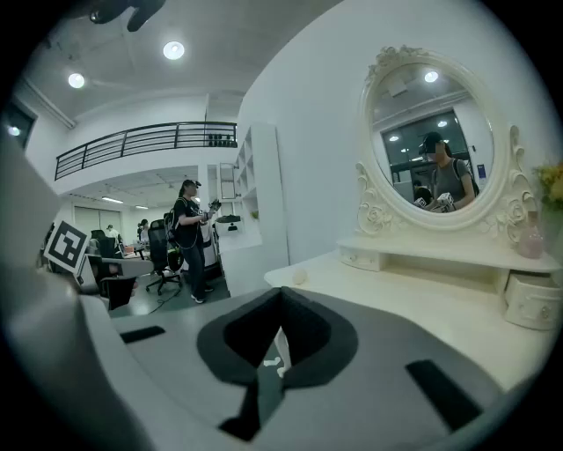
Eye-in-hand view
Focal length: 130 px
- How far is it from point <294, 194> over to point <266, 147>? (Unit: m) Leave out the unit.
= 0.525
- Estimate the camera's range to point <380, 153>. (Unit: m) Leave out the unit.
= 0.427
- what depth is point <294, 194> at
(Unit: m) Leave out the unit.
= 1.029
- How far away from the viewer does point <282, 131> sit? (Unit: m) Leave out the unit.
= 1.050
- the depth at point <266, 147>? (Unit: m) Leave out the unit.
= 1.108
